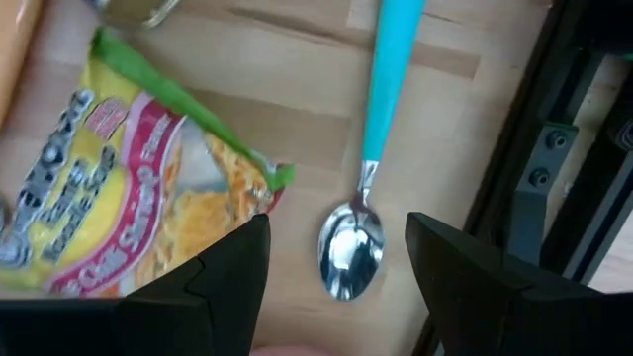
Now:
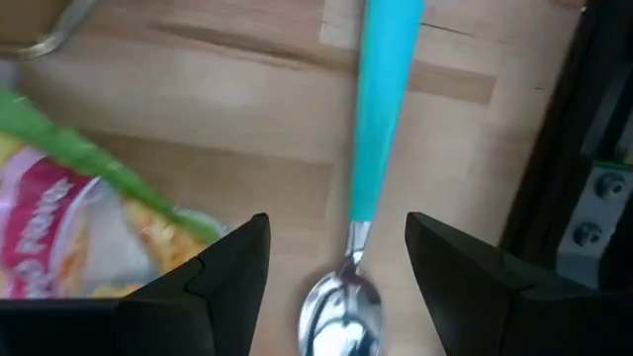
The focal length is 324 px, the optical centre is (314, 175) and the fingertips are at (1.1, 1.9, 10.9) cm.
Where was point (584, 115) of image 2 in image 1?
[542, 87]
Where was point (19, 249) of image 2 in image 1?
[141, 157]
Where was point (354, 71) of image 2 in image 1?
[371, 49]
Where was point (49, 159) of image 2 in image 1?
[156, 100]
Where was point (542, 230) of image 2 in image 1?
[507, 175]
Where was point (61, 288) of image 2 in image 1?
[163, 188]
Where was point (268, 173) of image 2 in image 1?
[303, 123]
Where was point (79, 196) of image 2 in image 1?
[176, 126]
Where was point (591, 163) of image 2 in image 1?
[543, 123]
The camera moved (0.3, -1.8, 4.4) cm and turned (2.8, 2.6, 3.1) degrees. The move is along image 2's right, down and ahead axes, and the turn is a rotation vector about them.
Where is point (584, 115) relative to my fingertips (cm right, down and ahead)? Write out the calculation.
In image 1: (542, 87)
Lens distortion: small
Without the rotation = (542, 87) rotated by (-2.8, -2.6, -3.1) degrees = (514, 95)
Disparity in x = 514 - 584 = -70 px
Pixels from centre = 514 - 314 = 200 px
Depth = (focal length * move right - pixels from centre * move ahead) / disparity = (324 * 0.3 - 200 * 4.4) / (-70) = (97.2 - 880) / (-70) = -782.8 / (-70) = 11.2 cm
Right of the camera ≈ 9.5 cm
Down from the camera ≈ -2.1 cm
Offset = (right, down, depth) - fingertips = (9.5, -2.1, 11.2) - (1.1, 1.9, 10.9) = (8.4, -4.0, 0.3) cm
Would the fingertips close on that exact spot? no
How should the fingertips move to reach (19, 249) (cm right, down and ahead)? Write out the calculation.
In image 1: (141, 157)
Lens distortion: small
Without the rotation = (141, 157) rotated by (-2.8, -2.6, -3.1) degrees = (121, 183)
Disparity in x = 121 - 19 = 102 px
Pixels from centre = 121 - 314 = -193 px
Depth = (focal length * move right - pixels from centre * move ahead) / disparity = (324 * 0.3 - (-193) * 4.4) / 102 = (97.2 - (-849.2)) / 102 = 946.4 / 102 = 9.3 cm
Right of the camera ≈ -8.6 cm
Down from the camera ≈ 2.1 cm
Offset = (right, down, depth) - fingertips = (-8.6, 2.1, 9.3) - (1.1, 1.9, 10.9) = (-9.7, 0.2, -1.6) cm
Would the fingertips close on that exact spot? no
